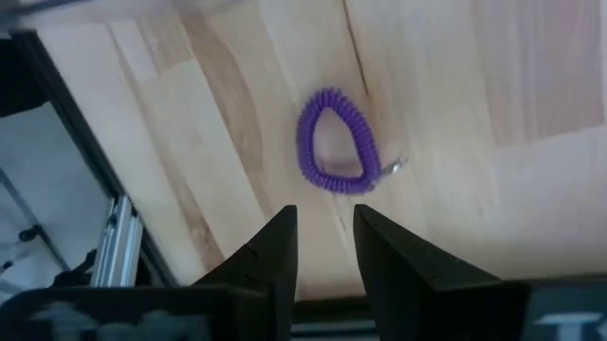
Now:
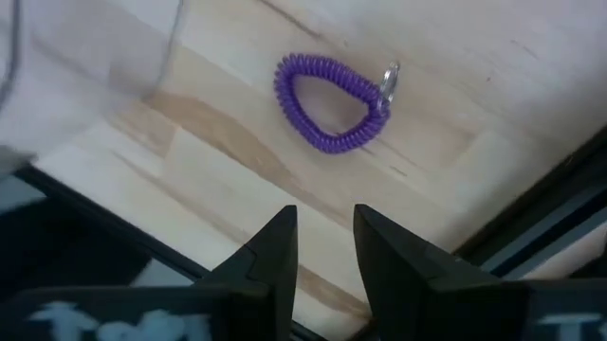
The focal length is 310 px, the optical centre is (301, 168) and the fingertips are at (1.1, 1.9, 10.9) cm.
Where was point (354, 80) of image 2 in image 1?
[367, 145]
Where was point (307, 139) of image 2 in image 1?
[299, 157]
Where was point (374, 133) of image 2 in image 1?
[351, 192]
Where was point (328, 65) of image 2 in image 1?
[357, 120]
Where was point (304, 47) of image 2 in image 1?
[353, 93]
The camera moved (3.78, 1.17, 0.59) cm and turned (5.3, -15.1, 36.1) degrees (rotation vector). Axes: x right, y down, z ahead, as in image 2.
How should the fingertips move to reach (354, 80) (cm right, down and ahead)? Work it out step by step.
In image 1: (367, 145)
Lens distortion: small
With the camera's turn undone = (367, 145) rotated by (-5.3, 15.1, -36.1) degrees = (433, 108)
Shift in x = 433 − 354 = 79 px
Pixels from centre = 433 − 301 = 132 px
Depth = (focal length × move right − pixels from centre × move ahead) ÷ shift = (310 × 3.78 − 132 × 0.59) ÷ 79 = (1171.8 − 77.88) ÷ 79 = 1093.92 ÷ 79 = 13.8 cm
Right of the camera = (x − centre x) × depth ÷ focal length = (354 − 301) × 13.8 ÷ 310 = 2.4 cm
Down from the camera = (y − centre y) × depth ÷ focal length = (80 − 168) × 13.8 ÷ 310 = -3.9 cm
Offset = (right, down, depth) − fingertips = (2.4, -3.9, 13.8) − (1.1, 1.9, 10.9) = (1.3, -5.8, 2.9) cm
If I closed now, would that point be between the fingertips? no
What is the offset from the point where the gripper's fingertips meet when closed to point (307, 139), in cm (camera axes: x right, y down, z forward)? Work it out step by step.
In image 1: (299, 157)
Lens distortion: small
With the camera's turn undone = (299, 157) rotated by (-5.3, 15.1, -36.1) degrees = (380, 162)
Shift in x = 380 − 307 = 73 px
Pixels from centre = 380 − 301 = 79 px
Depth = (focal length × move right − pixels from centre × move ahead) ÷ shift = (310 × 3.78 − 79 × 0.59) ÷ 73 = (1171.8 − 46.61) ÷ 73 = 1125.19 ÷ 73 = 15.4 cm
Right of the camera = (x − centre x) × depth ÷ focal length = (307 − 301) × 15.4 ÷ 310 = 0.3 cm
Down from the camera = (y − centre y) × depth ÷ focal length = (139 − 168) × 15.4 ÷ 310 = -1.4 cm
Offset = (right, down, depth) − fingertips = (0.3, -1.4, 15.4) − (1.1, 1.9, 10.9) = (-0.8, -3.3, 4.5) cm
If I closed now, would that point be between the fingertips? no
